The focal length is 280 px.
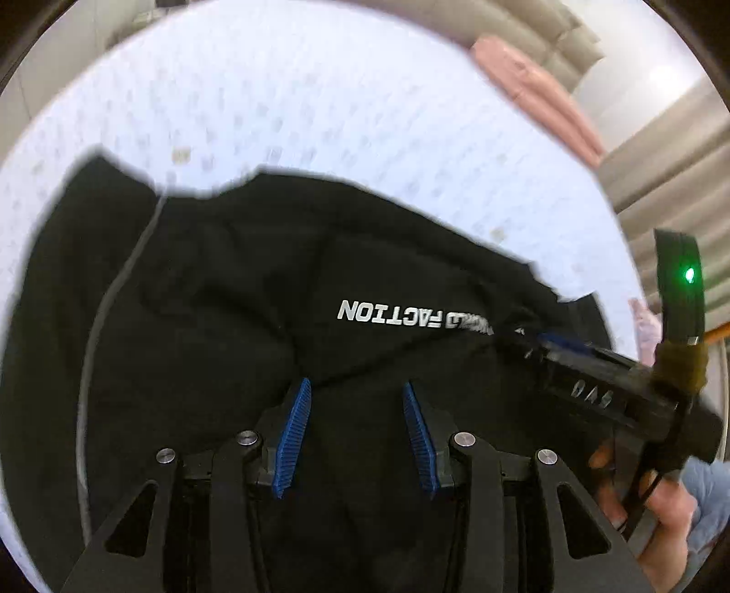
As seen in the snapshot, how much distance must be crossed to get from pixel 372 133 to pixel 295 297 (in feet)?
0.884

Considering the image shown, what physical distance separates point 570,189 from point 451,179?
0.535 meters

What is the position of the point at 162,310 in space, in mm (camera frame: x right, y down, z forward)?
(-103, 1, 119)

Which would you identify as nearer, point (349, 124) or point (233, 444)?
point (233, 444)

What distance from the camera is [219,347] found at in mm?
120

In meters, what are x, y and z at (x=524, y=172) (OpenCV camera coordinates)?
(0.322, -0.270, 0.438)

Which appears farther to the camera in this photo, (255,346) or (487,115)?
(487,115)

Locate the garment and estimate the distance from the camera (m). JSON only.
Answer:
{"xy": [228, 296], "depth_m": 0.130}

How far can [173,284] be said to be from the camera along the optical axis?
126mm

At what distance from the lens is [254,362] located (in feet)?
0.401

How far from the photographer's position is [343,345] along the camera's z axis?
0.139 meters

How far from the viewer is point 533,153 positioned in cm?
51.7

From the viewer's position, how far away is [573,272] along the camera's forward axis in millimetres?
387

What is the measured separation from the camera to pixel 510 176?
0.403m

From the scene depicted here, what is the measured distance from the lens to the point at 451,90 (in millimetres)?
477

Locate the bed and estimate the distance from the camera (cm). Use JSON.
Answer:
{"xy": [320, 91], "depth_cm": 30.4}

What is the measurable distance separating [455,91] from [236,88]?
0.496m

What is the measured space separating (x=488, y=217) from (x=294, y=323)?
0.987ft

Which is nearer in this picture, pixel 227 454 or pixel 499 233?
pixel 227 454
